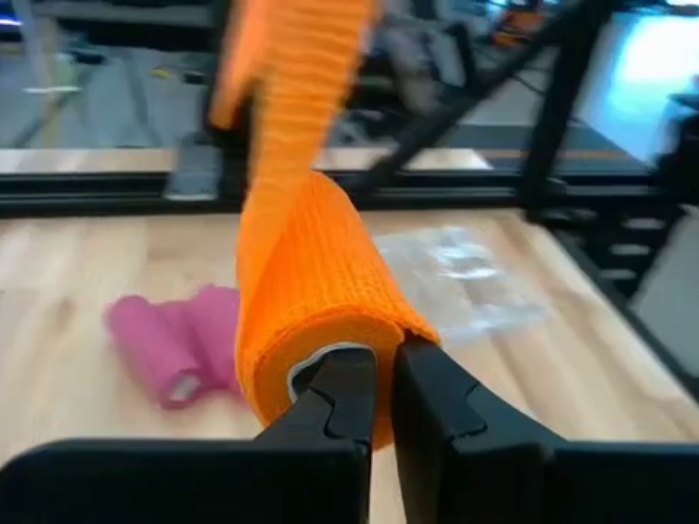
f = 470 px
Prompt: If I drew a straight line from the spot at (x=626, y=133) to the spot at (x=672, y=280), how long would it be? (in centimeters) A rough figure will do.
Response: Approximately 158 centimeters.

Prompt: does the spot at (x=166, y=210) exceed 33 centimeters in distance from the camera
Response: yes

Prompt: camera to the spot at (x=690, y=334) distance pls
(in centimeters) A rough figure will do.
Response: Approximately 171 centimeters.

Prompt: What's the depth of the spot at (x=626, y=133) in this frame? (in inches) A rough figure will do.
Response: Approximately 124 inches.

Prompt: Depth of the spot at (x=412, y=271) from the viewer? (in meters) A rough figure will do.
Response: Around 0.49 meters.

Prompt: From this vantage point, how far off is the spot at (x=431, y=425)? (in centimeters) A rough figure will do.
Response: I'd say 7 centimeters.

